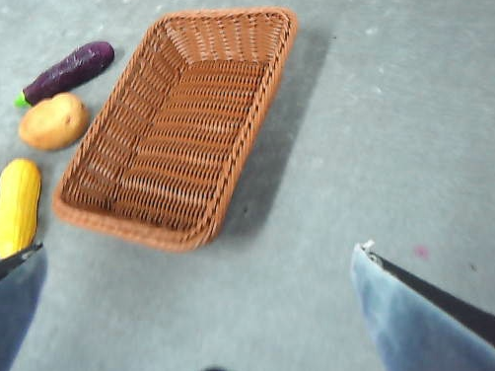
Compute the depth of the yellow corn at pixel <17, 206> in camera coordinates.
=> 51.0 cm.
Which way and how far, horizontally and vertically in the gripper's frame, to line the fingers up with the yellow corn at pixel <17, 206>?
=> 21.9 cm to the left, then 15.2 cm down.
